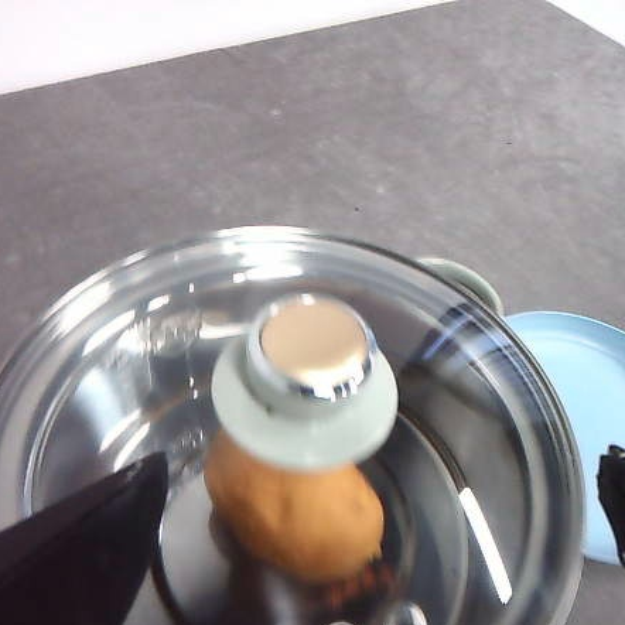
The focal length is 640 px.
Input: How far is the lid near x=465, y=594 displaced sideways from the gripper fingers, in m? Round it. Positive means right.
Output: 0.04
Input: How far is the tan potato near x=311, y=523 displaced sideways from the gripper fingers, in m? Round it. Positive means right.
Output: -0.03
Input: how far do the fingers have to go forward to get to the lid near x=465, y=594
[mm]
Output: 124
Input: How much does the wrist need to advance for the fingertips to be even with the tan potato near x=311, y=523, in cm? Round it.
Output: 12
